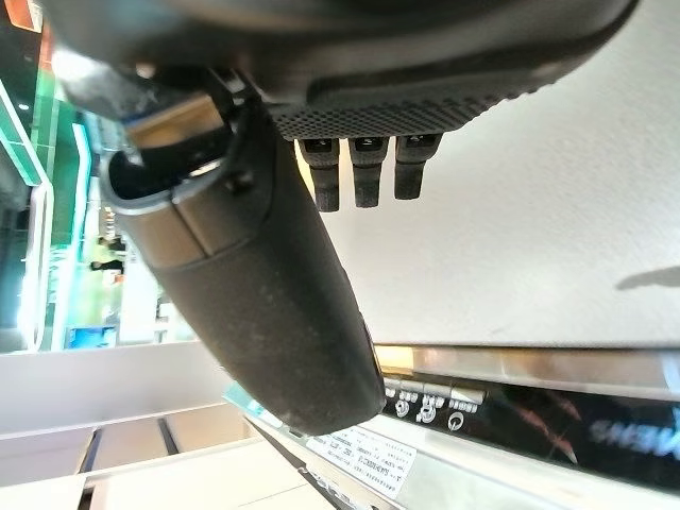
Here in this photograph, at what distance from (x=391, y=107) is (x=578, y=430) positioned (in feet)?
0.44

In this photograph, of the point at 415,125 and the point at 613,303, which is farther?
the point at 613,303

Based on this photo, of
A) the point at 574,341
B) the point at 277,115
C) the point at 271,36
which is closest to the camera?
the point at 271,36

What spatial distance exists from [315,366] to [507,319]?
0.13 m

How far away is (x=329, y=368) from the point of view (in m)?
0.08

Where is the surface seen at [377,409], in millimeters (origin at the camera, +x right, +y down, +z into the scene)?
(12, 45, 101)

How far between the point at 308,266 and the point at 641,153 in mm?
155

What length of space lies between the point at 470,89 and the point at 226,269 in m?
0.06

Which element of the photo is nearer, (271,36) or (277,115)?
(271,36)

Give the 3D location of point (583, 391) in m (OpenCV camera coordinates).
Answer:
(0.091, 0.047, 0.120)

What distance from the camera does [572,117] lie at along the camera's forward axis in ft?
0.51

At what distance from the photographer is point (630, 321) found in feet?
0.40

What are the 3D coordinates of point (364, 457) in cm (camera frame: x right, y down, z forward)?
(1.5, 10.8, 18.4)

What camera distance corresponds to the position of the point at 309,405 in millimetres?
84

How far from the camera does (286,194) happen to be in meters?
0.06

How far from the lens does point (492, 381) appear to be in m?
0.15

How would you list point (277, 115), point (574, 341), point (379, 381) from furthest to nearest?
point (574, 341) > point (379, 381) > point (277, 115)

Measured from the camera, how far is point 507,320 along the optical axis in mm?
164

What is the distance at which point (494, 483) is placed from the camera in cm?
13.2

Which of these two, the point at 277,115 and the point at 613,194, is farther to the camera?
the point at 613,194

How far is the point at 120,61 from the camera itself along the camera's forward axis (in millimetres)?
50

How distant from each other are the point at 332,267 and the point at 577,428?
11.9 cm

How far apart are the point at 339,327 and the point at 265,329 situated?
20 mm
